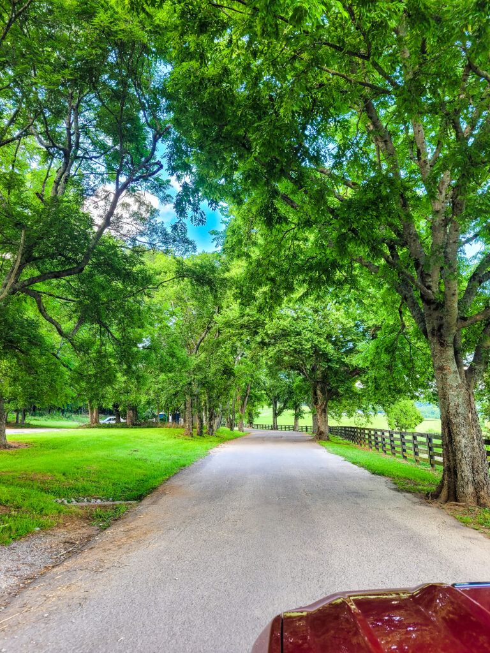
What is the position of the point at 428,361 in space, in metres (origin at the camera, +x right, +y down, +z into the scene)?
(6.00, 1.16, 10.51)

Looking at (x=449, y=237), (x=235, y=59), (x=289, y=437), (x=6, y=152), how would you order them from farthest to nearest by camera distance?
(x=289, y=437)
(x=6, y=152)
(x=449, y=237)
(x=235, y=59)

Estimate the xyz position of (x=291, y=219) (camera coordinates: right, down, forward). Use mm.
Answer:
(1422, -3241, 9742)

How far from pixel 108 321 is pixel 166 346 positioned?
2.16 meters

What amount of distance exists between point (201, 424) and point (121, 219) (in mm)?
17963

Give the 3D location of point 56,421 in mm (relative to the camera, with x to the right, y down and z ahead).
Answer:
(-25586, 12858, 43594)

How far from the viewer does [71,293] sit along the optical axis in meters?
8.89

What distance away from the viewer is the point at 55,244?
7.02m

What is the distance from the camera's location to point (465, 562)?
159 inches

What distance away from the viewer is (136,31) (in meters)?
5.96

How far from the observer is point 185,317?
23453mm

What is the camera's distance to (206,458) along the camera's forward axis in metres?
13.7

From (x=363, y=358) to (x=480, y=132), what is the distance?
7.78 m

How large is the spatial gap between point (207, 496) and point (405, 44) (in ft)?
31.1

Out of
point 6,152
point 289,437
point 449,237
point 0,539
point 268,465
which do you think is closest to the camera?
point 0,539

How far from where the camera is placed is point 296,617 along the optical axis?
1.46 m

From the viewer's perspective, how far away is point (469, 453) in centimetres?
692

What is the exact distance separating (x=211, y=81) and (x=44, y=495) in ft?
28.8

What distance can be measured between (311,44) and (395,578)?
7.15m

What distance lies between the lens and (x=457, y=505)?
6641mm

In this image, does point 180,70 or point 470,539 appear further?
point 180,70

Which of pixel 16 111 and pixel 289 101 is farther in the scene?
pixel 16 111

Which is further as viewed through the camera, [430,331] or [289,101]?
[430,331]
